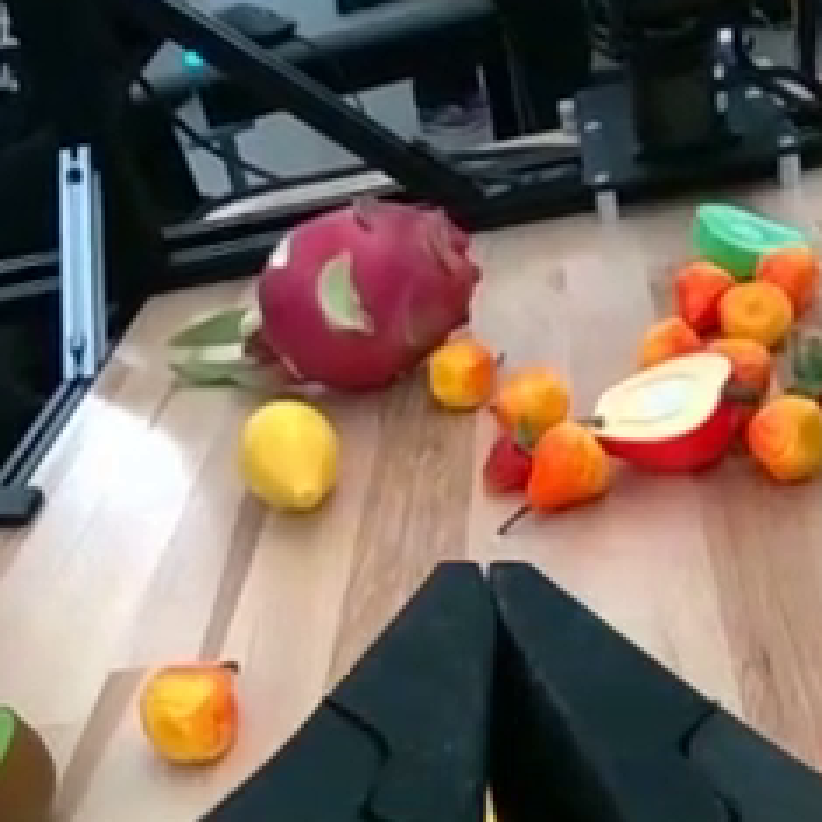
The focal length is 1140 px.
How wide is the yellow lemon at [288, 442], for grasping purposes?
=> 4.0 cm
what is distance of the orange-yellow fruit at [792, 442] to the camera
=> 41.0 cm
